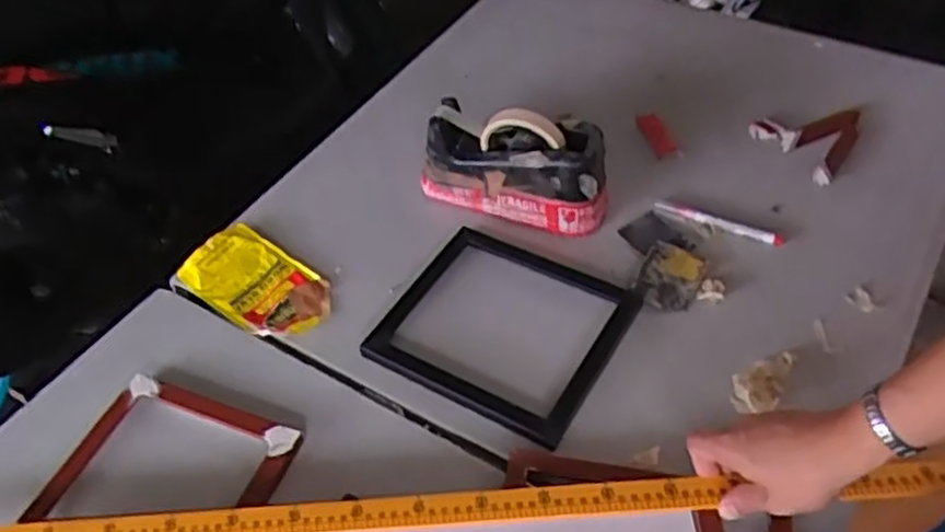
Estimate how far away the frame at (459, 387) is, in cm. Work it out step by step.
Opposite edges: (412, 281), (599, 376)
True size ≈ 20.6 cm
Size in the image = √((599 - 412)² + (376 - 281)²) = 210 px
Focal length ≈ 800 px
Depth = focal length · true size / size in the image = 800 · 20.6 / 210 = 78.5 cm
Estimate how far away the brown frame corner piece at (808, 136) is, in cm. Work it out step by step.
Opposite edges: (748, 132), (858, 120)
True size ≈ 13.1 cm
Size in the image = √((858 - 748)² + (132 - 120)²) = 111 px
Depth = focal length · true size / size in the image = 800 · 13.1 / 111 = 94.4 cm
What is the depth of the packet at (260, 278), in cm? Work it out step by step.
Opposite edges: (196, 248), (316, 325)
True size ≈ 15.1 cm
Size in the image = √((316 - 196)² + (325 - 248)²) = 143 px
Depth = focal length · true size / size in the image = 800 · 15.1 / 143 = 84.5 cm
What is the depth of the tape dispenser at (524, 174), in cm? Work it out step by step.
Opposite edges: (425, 148), (606, 184)
True size ≈ 20.2 cm
Size in the image = √((606 - 425)² + (184 - 148)²) = 185 px
Depth = focal length · true size / size in the image = 800 · 20.2 / 185 = 87.4 cm
